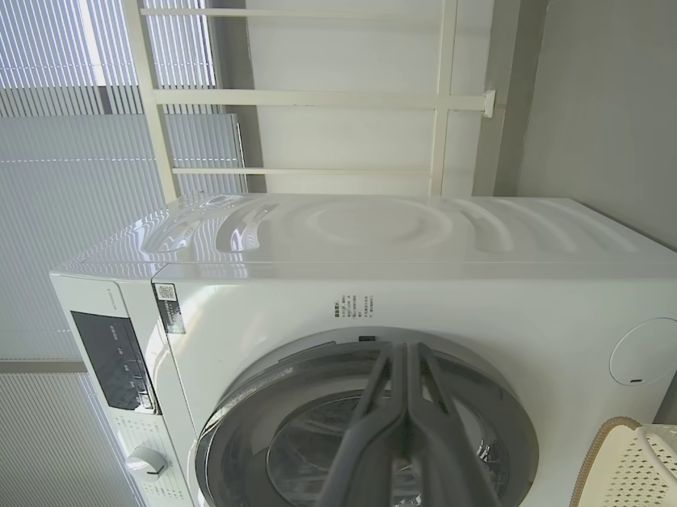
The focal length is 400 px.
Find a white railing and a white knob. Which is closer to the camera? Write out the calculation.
White railing: pixel (443, 102), depth ≈ 107.4 cm
White knob: pixel (145, 463), depth ≈ 48.8 cm
Compare the depths: 48.8 < 107.4
Answer: white knob
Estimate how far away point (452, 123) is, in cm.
110.8
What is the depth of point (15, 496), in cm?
159.4
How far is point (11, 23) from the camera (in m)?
0.944
